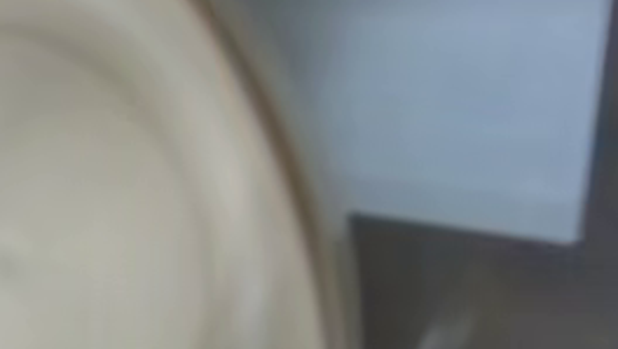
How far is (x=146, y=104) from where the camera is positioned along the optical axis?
0.170 meters

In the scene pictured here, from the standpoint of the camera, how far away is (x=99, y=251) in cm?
18.9

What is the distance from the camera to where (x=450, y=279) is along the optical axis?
16.5 cm

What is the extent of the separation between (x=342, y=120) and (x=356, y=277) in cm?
3.5

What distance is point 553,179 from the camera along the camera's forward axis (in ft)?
0.502

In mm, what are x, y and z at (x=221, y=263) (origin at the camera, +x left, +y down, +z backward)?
(20, 20, -172)

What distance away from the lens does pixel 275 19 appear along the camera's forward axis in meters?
0.168

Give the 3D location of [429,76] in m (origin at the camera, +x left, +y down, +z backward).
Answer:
(-0.023, -0.019, -0.158)

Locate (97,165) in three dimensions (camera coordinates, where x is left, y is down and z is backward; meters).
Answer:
(0.052, -0.002, -0.183)

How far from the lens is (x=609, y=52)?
0.145 meters

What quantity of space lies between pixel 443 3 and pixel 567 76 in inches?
1.06

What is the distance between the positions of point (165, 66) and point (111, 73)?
0.058 ft

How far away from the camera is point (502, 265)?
16.1 centimetres

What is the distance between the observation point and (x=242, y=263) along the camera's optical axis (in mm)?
169

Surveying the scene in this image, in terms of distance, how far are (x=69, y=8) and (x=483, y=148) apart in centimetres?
9.4

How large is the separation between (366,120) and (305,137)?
0.015m

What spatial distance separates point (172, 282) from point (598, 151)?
0.317 feet

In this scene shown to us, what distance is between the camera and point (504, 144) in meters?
0.155
